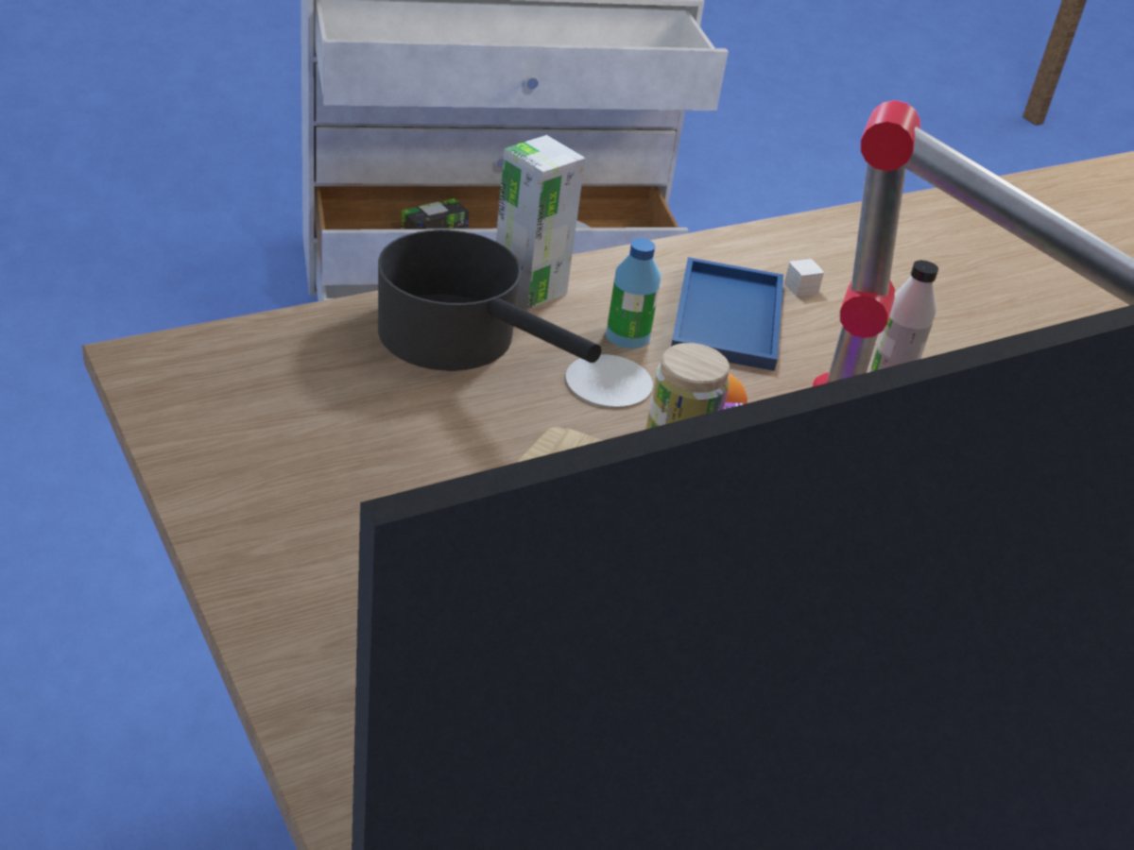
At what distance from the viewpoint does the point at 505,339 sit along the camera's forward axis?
1.628 m

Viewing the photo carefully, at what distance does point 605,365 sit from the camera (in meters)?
1.643

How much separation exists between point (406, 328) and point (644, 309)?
0.292m

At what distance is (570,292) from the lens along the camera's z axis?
177.3cm

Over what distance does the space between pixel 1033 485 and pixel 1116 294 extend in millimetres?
467

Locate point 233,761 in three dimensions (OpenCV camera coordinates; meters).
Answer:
(-0.519, 0.525, 2.114)

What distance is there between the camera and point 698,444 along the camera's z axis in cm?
78.6

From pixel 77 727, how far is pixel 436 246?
102.7cm

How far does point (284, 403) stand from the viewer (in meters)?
1.520

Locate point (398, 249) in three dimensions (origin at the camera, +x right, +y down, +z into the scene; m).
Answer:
(-0.206, -0.214, 1.653)

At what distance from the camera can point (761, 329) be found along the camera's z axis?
174.8cm

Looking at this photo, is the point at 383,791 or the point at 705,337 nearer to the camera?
the point at 383,791

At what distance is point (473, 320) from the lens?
5.140ft

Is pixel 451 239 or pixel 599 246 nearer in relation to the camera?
pixel 451 239

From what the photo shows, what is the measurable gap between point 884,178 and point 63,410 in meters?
1.900

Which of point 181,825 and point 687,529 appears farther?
point 181,825

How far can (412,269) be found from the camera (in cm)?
168.9
